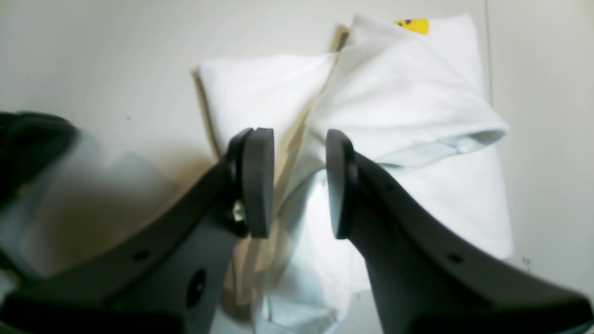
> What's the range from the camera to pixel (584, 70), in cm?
28.4 centimeters.
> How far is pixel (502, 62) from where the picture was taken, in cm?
25.7 centimeters.
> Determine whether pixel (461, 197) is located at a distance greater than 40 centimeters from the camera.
No.
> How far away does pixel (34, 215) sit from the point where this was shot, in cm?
16.4 centimeters.
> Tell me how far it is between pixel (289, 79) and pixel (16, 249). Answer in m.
0.219 meters.
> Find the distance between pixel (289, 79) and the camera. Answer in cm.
20.1 centimeters.
